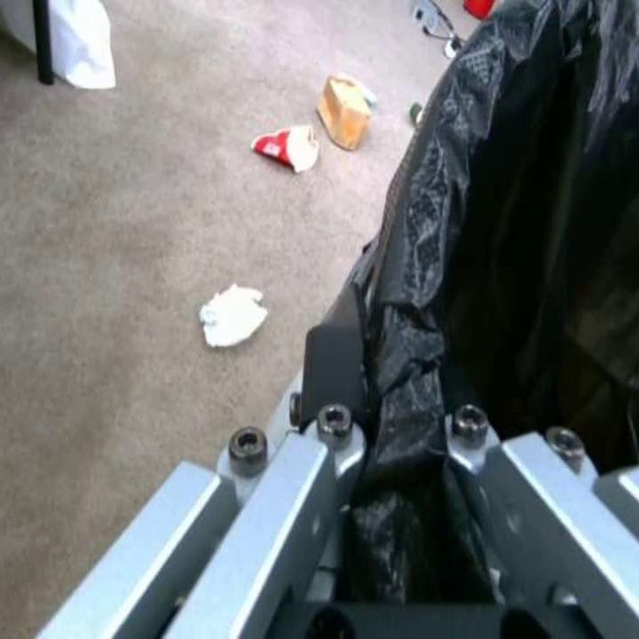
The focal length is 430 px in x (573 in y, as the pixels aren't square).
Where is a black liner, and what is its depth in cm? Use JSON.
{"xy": [584, 222], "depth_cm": 17.4}
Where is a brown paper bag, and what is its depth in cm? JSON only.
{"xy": [344, 111], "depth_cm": 110.5}
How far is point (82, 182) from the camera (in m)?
0.733
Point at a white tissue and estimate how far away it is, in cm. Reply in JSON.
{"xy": [232, 316], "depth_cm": 66.4}
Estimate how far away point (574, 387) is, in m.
0.210
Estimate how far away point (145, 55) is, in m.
1.042
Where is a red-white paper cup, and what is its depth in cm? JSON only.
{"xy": [287, 145], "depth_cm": 95.8}
